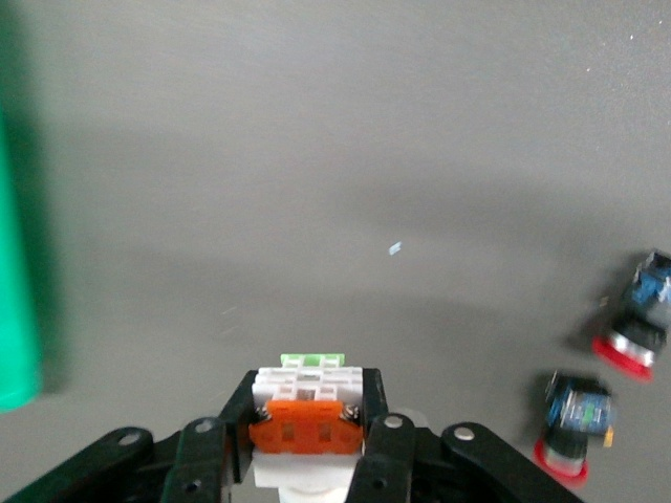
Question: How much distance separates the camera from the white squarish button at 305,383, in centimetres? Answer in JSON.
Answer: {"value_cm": 13.2}

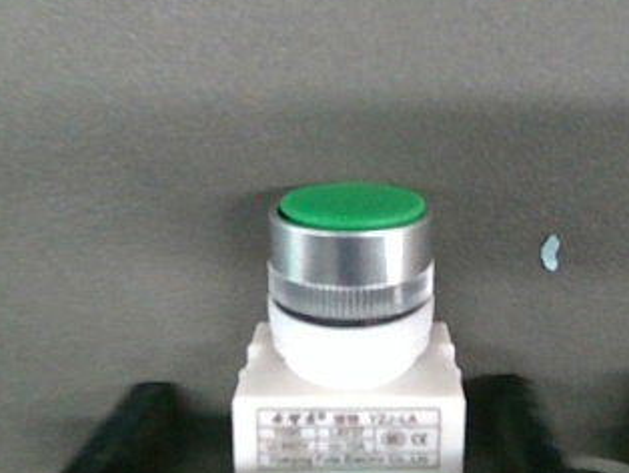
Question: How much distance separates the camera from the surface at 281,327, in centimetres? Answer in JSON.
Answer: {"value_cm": 12.8}

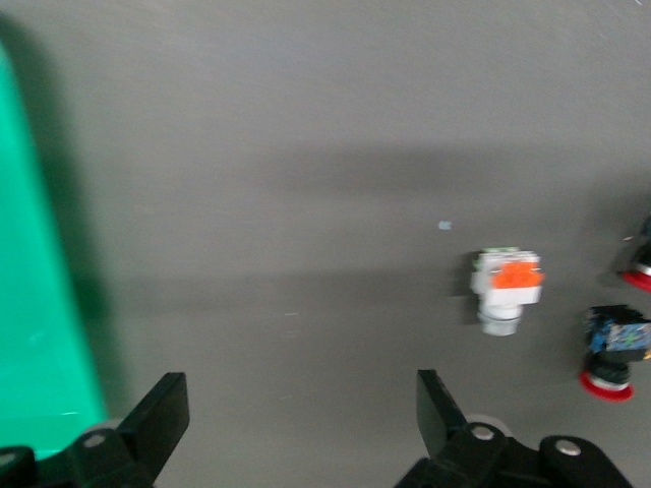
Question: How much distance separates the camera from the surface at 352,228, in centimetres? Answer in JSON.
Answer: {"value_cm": 28.6}

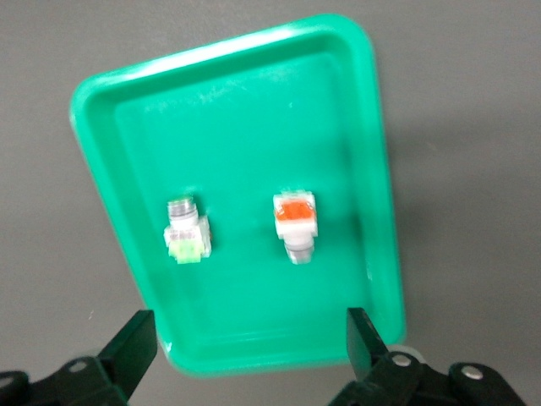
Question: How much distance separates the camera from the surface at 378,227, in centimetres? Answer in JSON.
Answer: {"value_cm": 29.8}

